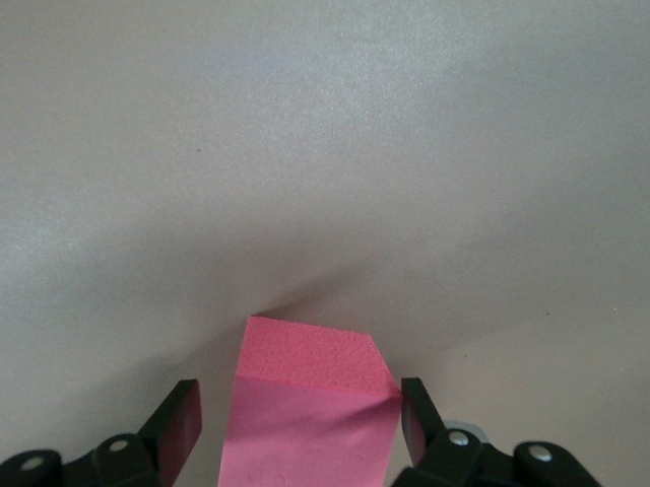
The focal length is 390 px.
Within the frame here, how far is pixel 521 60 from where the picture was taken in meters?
0.174

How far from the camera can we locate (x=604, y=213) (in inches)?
7.46

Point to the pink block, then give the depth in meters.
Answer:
[310,407], 0.136 meters

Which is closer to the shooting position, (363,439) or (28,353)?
(363,439)

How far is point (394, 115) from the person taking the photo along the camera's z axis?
174mm

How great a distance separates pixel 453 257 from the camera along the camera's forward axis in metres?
0.188

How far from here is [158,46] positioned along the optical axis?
16.1 centimetres

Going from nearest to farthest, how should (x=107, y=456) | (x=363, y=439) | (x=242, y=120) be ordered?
(x=107, y=456) < (x=363, y=439) < (x=242, y=120)

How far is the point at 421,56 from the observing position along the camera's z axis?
170 mm

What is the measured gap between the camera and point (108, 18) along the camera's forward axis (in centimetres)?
15.8

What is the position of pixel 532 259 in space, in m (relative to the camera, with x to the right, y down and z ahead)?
(0.100, 0.007, 0.191)

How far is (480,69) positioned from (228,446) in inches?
7.25

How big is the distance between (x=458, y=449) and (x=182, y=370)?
0.441 ft

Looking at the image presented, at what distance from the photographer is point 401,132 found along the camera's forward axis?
0.175 m

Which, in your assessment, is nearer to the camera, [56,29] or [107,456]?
[107,456]

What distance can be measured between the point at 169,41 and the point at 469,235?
0.516 feet

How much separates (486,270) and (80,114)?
0.195m

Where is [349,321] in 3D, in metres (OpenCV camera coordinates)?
(0.011, 0.037, 0.190)
